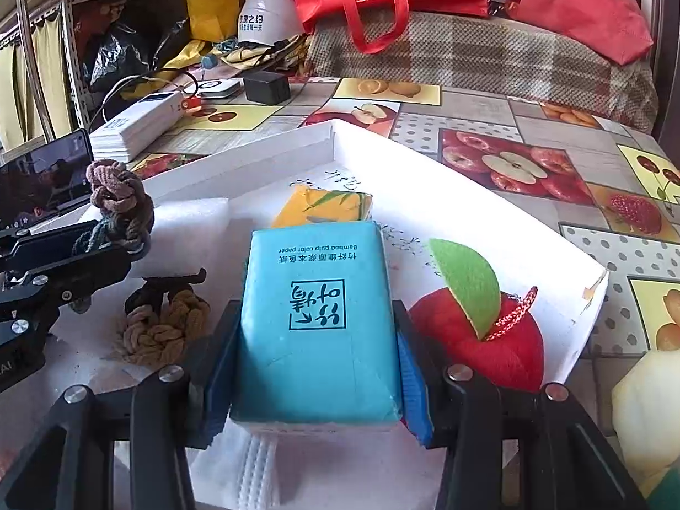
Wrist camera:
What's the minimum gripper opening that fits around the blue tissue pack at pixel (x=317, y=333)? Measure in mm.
I'd put it at 47 mm.

